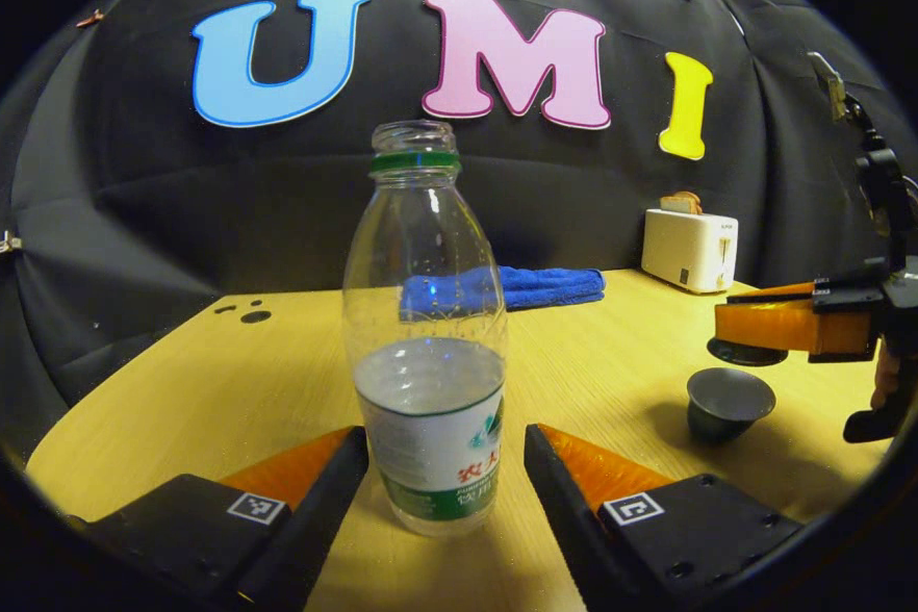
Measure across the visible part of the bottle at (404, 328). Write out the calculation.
Real size ~ 5.4 cm
Edge pixels: (345, 330), (506, 326)
Size in the image = sqrt((506 - 345)**2 + (330 - 326)**2) = 161 px
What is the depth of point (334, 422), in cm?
24.3
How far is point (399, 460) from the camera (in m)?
0.112
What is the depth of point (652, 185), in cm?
57.9
